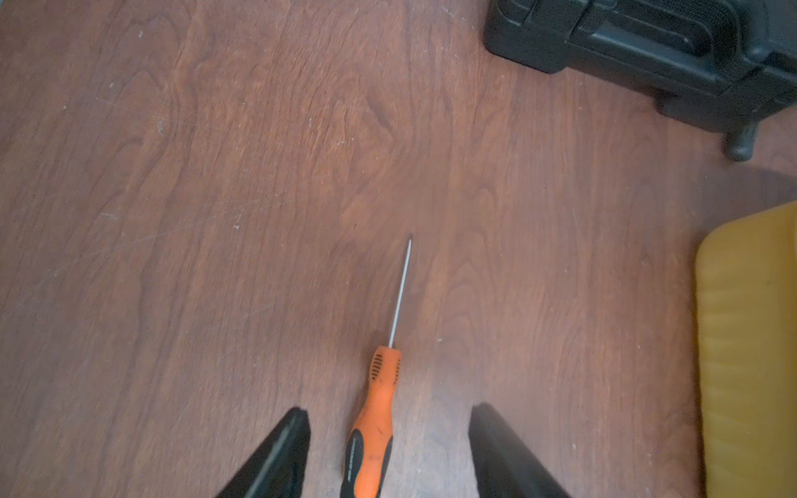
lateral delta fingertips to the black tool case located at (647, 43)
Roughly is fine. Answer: Seen from the wrist camera, the black tool case located at (647, 43) is offset from the fingertips by 7 inches right.
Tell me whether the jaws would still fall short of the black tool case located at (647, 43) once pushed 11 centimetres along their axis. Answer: Yes
